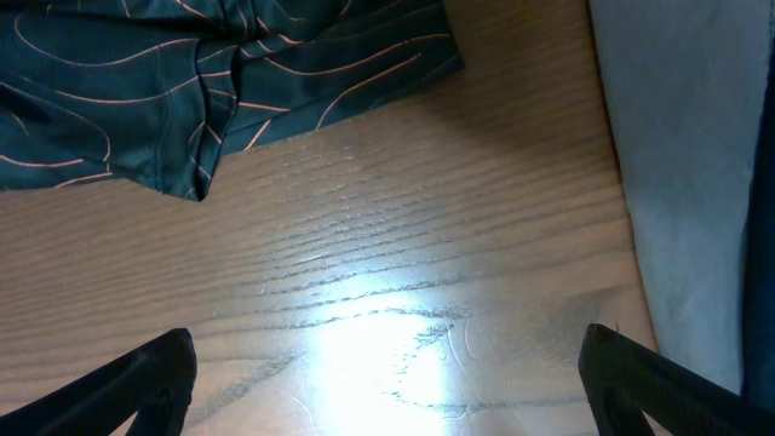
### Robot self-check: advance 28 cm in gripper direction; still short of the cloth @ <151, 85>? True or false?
False

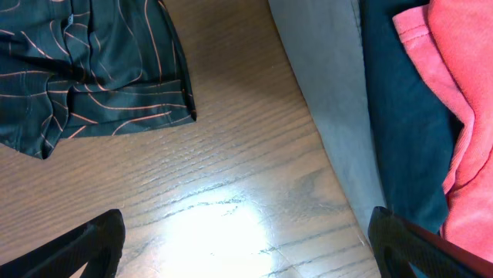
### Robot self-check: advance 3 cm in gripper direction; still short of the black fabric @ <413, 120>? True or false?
True

